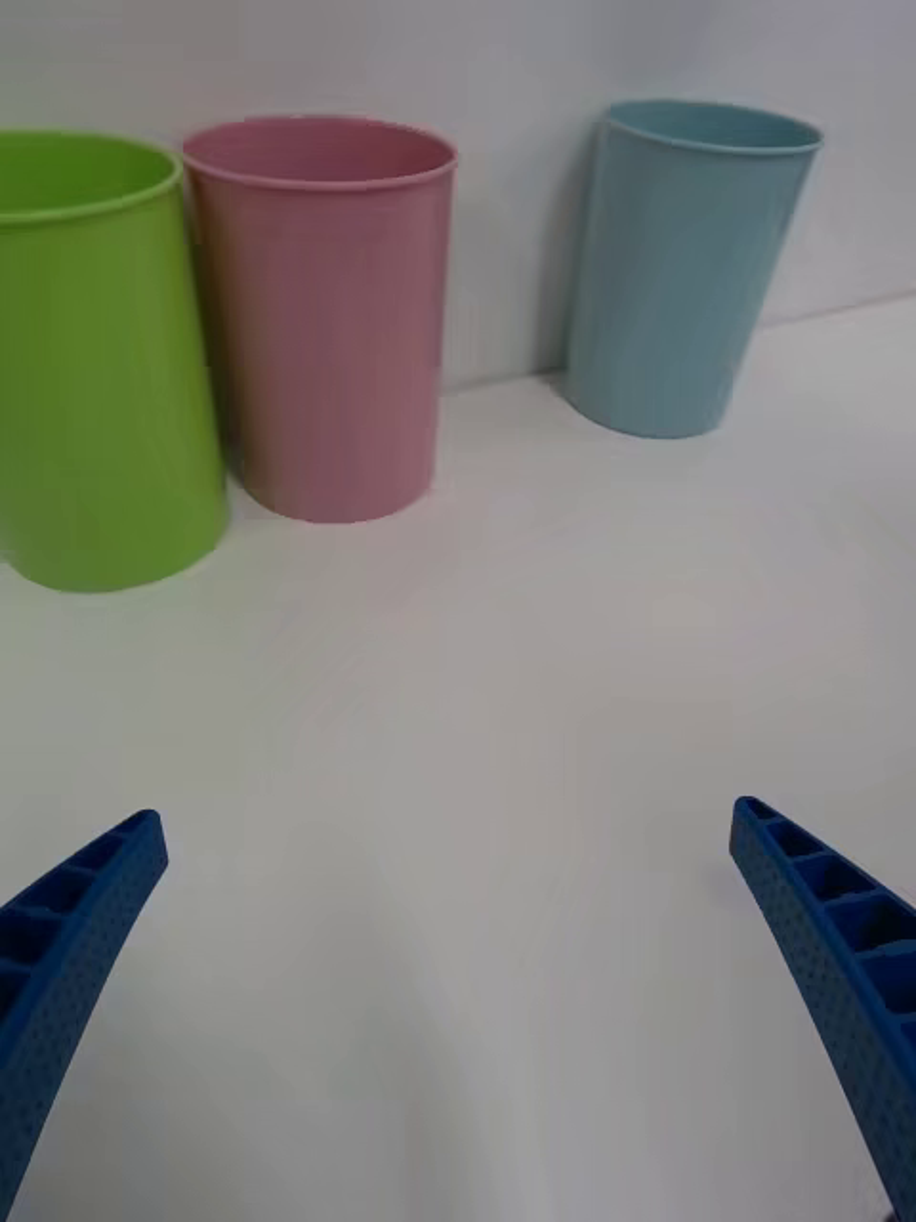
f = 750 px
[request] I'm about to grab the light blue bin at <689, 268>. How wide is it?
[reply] 155 millimeters
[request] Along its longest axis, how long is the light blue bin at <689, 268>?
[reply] 271 millimeters
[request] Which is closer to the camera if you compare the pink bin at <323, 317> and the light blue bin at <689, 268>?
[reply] the pink bin
